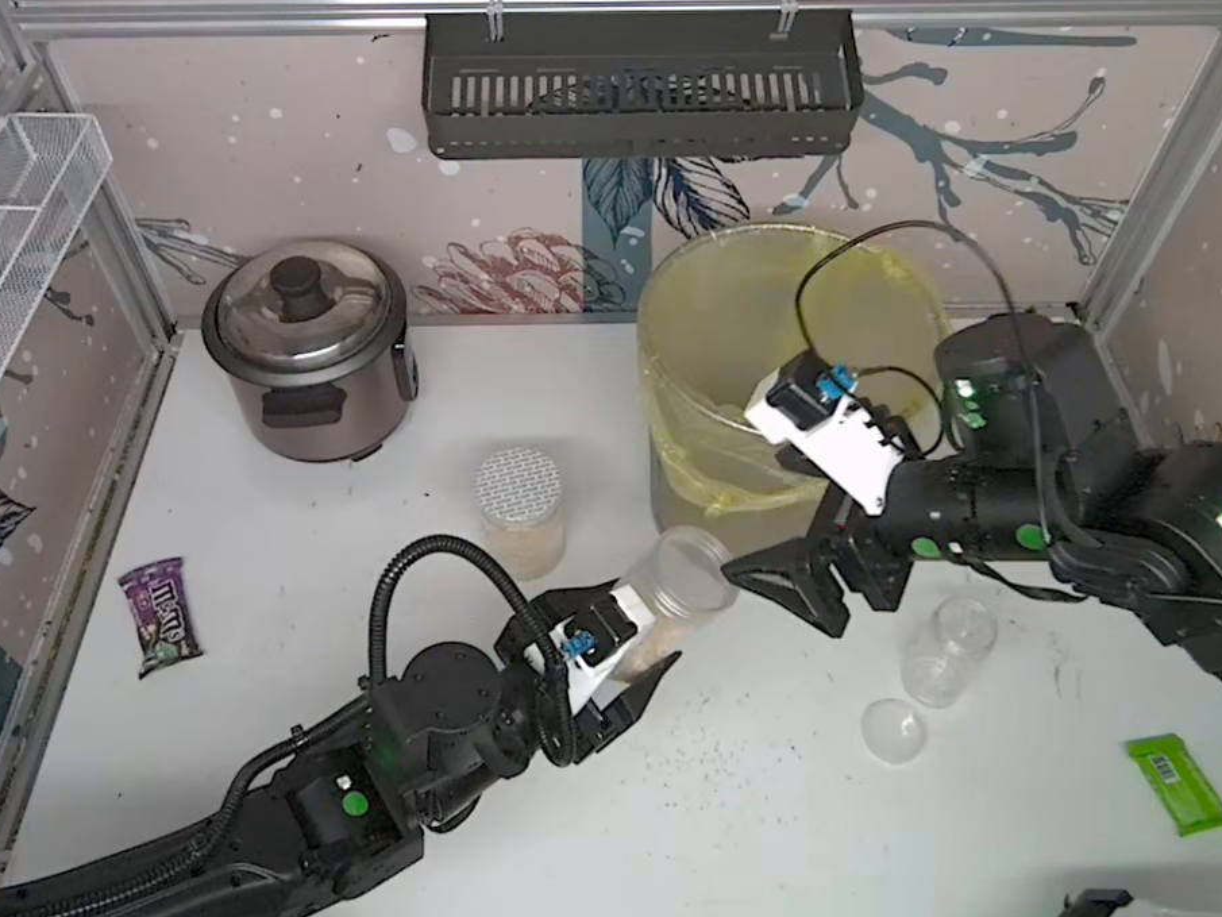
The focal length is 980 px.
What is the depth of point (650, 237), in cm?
120.8
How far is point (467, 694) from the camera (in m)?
0.558
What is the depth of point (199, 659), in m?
0.942
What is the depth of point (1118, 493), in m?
0.473
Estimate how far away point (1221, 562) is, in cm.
41.0
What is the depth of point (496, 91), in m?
0.956
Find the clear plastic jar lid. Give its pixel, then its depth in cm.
(889, 729), 90.3 cm
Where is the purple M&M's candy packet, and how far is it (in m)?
(165, 635), 0.947 m
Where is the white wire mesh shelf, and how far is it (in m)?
(38, 169), 0.948 m
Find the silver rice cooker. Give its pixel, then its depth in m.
(308, 335), 0.987 m
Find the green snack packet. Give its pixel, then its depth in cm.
(1194, 805), 84.5 cm
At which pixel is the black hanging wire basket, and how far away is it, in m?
(579, 84), 1.080 m
